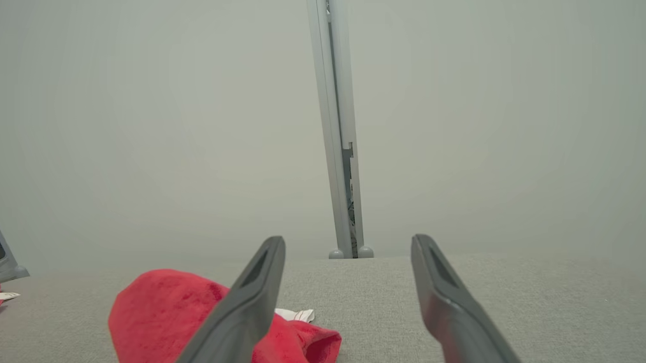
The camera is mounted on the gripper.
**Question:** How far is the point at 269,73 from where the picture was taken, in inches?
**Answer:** 27.2 in

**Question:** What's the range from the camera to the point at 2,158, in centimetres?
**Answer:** 83.5 cm

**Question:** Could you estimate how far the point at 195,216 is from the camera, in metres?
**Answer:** 0.795 m

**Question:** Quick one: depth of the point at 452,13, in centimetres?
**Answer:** 61.0 cm

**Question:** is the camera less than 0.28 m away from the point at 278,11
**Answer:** nope

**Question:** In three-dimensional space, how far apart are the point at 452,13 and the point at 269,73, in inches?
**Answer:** 14.8 in

